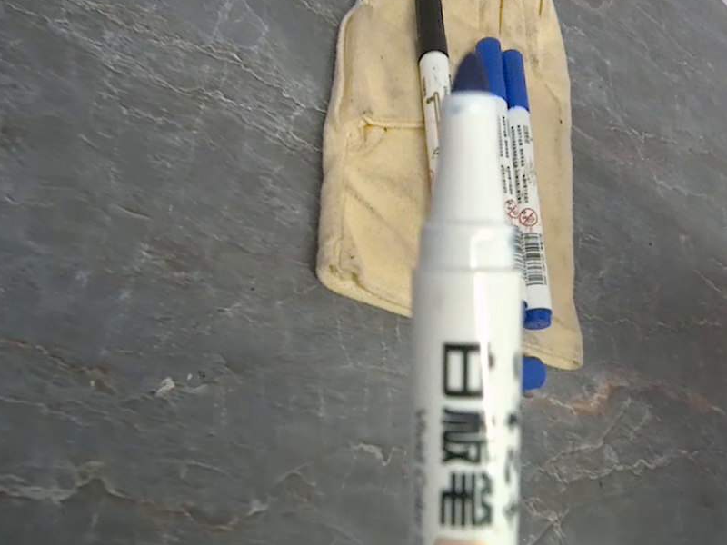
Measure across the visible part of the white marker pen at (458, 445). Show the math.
True size ≈ 1.2 cm
Edges: (414, 445), (519, 447)
Size in the image = √((519 - 414)² + (447 - 445)²) = 105 px
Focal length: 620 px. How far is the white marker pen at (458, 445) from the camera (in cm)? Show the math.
Depth = focal length · true size / size in the image = 620 · 1.2 / 105 = 7.1 cm
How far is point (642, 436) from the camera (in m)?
0.299
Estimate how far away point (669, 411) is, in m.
0.317
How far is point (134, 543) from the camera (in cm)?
16.6
